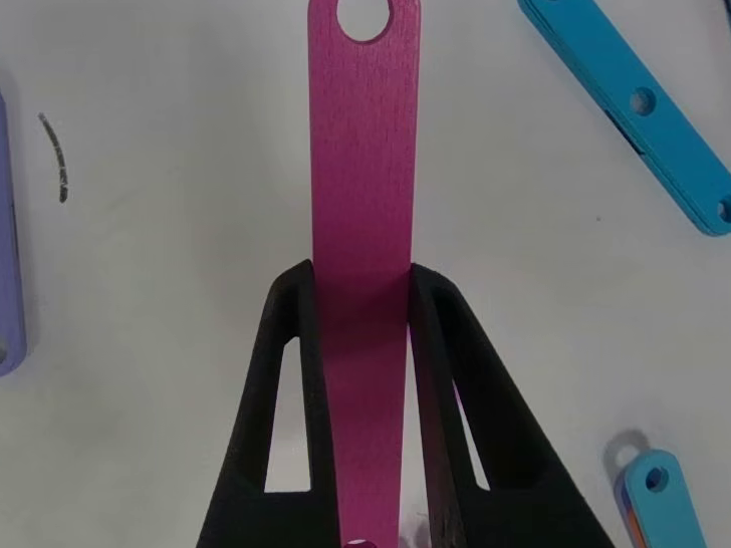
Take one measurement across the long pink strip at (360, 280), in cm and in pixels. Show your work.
True size ≈ 1.8 cm
Edge pixels: (315, 281), (409, 279)
Apparent size = √((409 − 315)² + (281 − 279)²) = 94 px
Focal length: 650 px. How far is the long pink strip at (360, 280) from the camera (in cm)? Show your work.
Distance from the camera = focal length × true size ÷ apparent size = 650 × 1.8 ÷ 94 = 12.4 cm
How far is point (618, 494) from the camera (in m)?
0.230
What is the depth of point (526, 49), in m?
0.222
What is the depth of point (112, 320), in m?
0.200
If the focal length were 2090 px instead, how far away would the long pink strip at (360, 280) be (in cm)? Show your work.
Distance from the camera = focal length × true size ÷ apparent size = 2090 × 1.8 ÷ 94 = 40.0 cm
